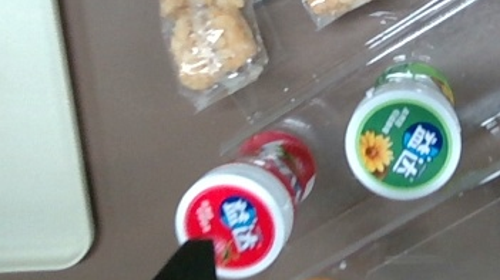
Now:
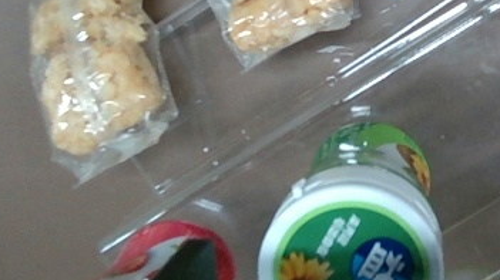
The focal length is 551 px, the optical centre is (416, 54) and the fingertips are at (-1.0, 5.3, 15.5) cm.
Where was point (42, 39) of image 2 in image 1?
[169, 5]
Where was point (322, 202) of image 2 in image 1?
[386, 100]
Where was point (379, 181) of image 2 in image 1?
[421, 89]
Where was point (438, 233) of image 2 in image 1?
[457, 124]
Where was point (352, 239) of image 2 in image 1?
[404, 123]
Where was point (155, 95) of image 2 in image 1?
[253, 46]
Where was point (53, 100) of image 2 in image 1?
[179, 49]
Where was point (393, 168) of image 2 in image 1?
[429, 84]
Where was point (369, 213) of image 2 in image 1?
[415, 107]
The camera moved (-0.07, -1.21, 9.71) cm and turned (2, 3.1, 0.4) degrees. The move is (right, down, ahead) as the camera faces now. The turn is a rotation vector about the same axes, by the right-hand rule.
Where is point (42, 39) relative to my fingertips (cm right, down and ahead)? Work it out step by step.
Match in image 1: (169, 5)
Lens distortion: small
Without the rotation = (169, 5) rotated by (-2, -3.1, -0.4) degrees = (133, 25)
Shift in x = 133 − 42 = 91 px
Pixels from centre = 133 − 416 = -283 px
Depth = (focal length × move right − pixels from centre × move ahead) / shift = (551 × (-0.07) − (-283) × 9.71) / 91 = (-38.57 − (-2747.93)) / 91 = 2709.36 / 91 = 29.8 cm
Right of the camera ≈ -20.5 cm
Down from the camera ≈ -0.9 cm
Offset = (right, down, depth) − fingertips = (-20.5, -0.9, 29.8) − (-1.0, 5.3, 15.5) = (-19.5, -6.2, 14.3) cm
Would closing now pinch that exact spot? no
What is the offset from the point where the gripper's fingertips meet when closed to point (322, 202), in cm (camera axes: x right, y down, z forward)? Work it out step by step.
Match in image 1: (386, 100)
Lens distortion: small
Without the rotation = (386, 100) rotated by (-2, -3.1, -0.4) degrees = (356, 120)
Shift in y = 120 − 202 = -82 px
Pixels from centre = 120 − 54 = 66 px
Depth = (focal length × move down − pixels from centre × move ahead) / shift = (551 × (-1.21) − 66 × 9.71) / (-82) = (-666.71 − 640.86) / (-82) = -1307.57 / (-82) = 15.9 cm
Right of the camera = (x − centre x) × depth / focal length = (322 − 416) × 15.9 / 551 = -2.7 cm
Down from the camera = (y − centre y) × depth / focal length = (202 − 54) × 15.9 / 551 = 4.3 cm
Offset = (right, down, depth) − fingertips = (-2.7, 4.3, 15.9) − (-1.0, 5.3, 15.5) = (-1.7, -1.0, 0.4) cm
Would closing now pinch that exact spot? maybe
